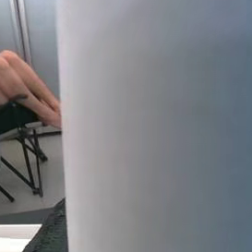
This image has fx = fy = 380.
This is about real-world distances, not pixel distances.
The spot at 206,241 lies at a distance from the spot at 155,152 of about 16 mm.
The camera sees the spot at 206,241 at a depth of 55 mm.
The spot at 98,65 appears at a camera distance of 55 mm.
The scene depth at the spot at 119,69 is 54 mm.
